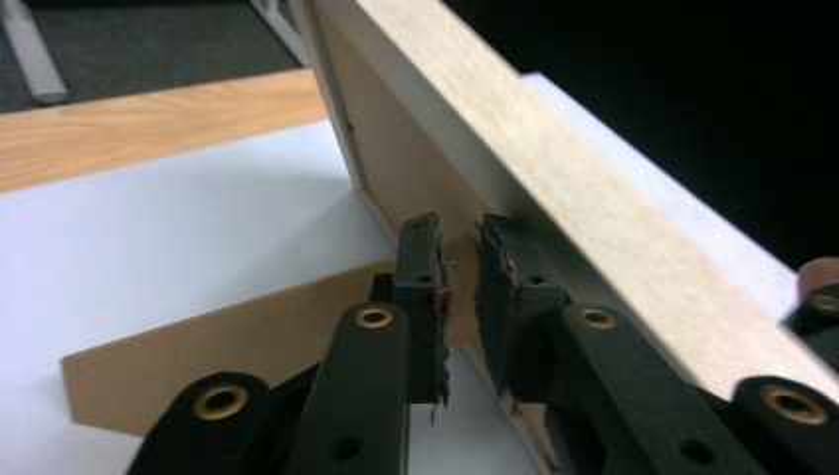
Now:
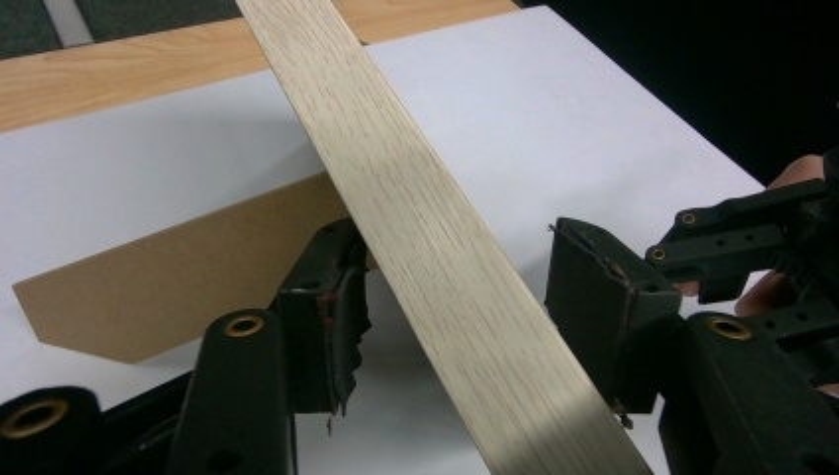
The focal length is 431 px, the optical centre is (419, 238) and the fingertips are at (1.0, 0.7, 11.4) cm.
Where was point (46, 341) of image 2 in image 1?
[81, 421]
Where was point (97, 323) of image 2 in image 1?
[150, 399]
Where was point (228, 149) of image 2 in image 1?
[262, 207]
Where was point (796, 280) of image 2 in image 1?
out of view
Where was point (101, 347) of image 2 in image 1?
[147, 424]
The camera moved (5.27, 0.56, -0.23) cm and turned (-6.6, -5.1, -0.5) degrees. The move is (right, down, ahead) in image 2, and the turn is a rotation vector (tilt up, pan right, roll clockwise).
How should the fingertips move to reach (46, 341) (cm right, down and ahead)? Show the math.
Match in image 1: (81, 421)
Lens distortion: small
With the camera's turn undone = (81, 421) rotated by (6.6, 5.1, 0.5) degrees = (149, 353)
Disparity in x = 149 - 46 = 103 px
Pixels from centre = 149 - 419 = -270 px
Depth = (focal length * move right - pixels from centre * move ahead) / disparity = (431 * 5.27 - (-270) * (-0.23)) / 103 = (2271.37 - 62.1) / 103 = 2209.27 / 103 = 21.4 cm
Right of the camera ~ -18.7 cm
Down from the camera ~ 5.2 cm
From the fingertips = (right, down, depth) - fingertips = (-18.7, 5.2, 21.4) - (1.0, 0.7, 11.4) = (-19.7, 4.5, 10.0) cm
Between the fingers? no
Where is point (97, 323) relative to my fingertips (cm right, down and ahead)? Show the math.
Match in image 1: (150, 399)
Lens distortion: small
With the camera's turn undone = (150, 399) rotated by (6.6, 5.1, 0.5) degrees = (207, 336)
Disparity in x = 207 - 97 = 110 px
Pixels from centre = 207 - 419 = -212 px
Depth = (focal length * move right - pixels from centre * move ahead) / disparity = (431 * 5.27 - (-212) * (-0.23)) / 110 = (2271.37 - 48.76) / 110 = 2222.61 / 110 = 20.2 cm
Right of the camera ~ -15.3 cm
Down from the camera ~ 4.1 cm
From the fingertips = (right, down, depth) - fingertips = (-15.3, 4.1, 20.2) - (1.0, 0.7, 11.4) = (-16.3, 3.4, 8.8) cm
Between the fingers? no
